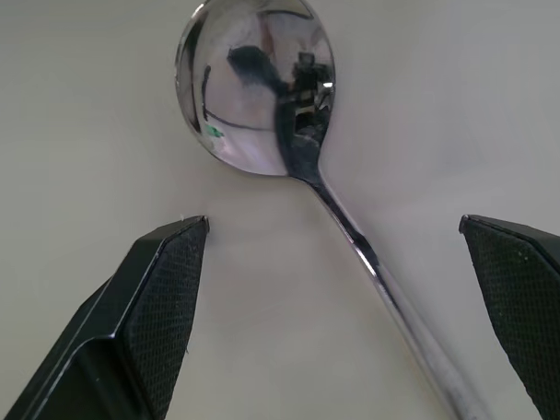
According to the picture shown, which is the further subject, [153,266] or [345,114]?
[345,114]

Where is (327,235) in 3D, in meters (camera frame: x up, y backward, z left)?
(-0.008, -0.119, -0.015)

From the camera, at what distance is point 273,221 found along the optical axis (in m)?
0.12

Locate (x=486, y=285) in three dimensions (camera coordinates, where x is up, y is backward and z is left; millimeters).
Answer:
(-19, -90, -52)

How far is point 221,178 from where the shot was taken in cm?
11.3

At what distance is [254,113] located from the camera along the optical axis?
0.349ft

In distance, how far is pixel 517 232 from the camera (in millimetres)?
79

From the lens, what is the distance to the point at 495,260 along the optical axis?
0.282 ft

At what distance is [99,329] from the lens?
5.8 cm

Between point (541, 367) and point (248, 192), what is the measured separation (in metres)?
0.08

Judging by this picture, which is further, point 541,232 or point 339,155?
point 339,155

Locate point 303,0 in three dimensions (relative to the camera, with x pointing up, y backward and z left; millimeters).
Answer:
(65, -111, -7)

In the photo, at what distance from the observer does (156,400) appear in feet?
0.22

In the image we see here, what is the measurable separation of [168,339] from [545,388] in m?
0.07

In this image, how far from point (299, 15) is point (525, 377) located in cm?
10.7

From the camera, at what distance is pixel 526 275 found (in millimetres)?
74

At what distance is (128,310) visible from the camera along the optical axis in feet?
0.20

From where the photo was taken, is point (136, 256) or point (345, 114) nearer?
point (136, 256)

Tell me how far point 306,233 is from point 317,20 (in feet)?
0.22
